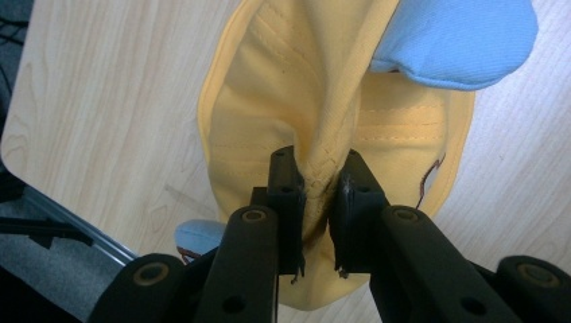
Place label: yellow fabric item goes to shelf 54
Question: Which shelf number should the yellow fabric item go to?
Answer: The yellow fabric item should go to shelf 54.

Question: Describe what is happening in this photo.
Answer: A black gripper is pinching a fold of a soft yellow fabric item that looks like a cap with light blue, ear-like parts. The item is over a pale wood-grain tabletop. A grey floor and some dark cables show past the table's edge on the left.

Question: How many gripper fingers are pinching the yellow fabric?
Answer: Two fingers

Question: Tell me how much more distant the point at [148, 193] is than the hat at pixel [283, 115]. I need it in cm.
Answer: ~15.3 cm

